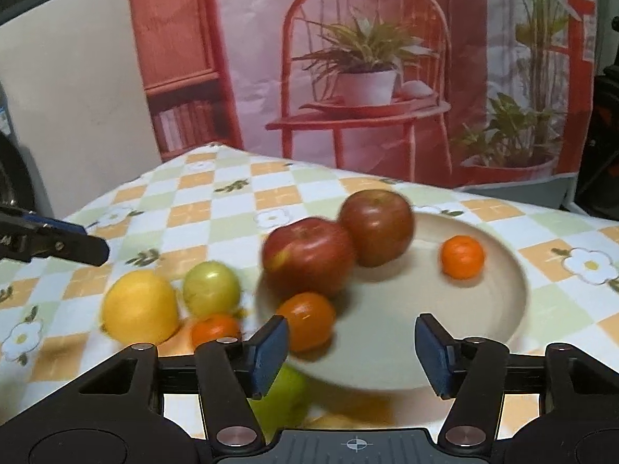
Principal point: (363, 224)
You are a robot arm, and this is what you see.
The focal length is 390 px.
Where in 3D space is the small tangerine, relative to the camera? Use the camera axes x right, y down, z forward and give the answer in cm.
(8.4, 1.9, 28.5)
